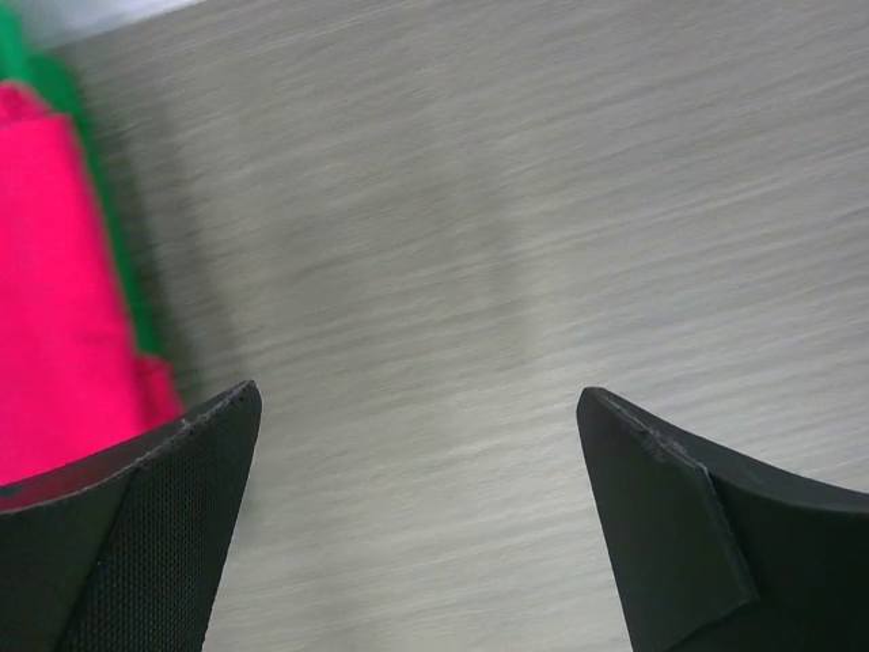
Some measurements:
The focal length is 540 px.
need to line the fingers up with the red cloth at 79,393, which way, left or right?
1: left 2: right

1: left

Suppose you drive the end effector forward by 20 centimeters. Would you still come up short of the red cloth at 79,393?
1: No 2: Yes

1: No

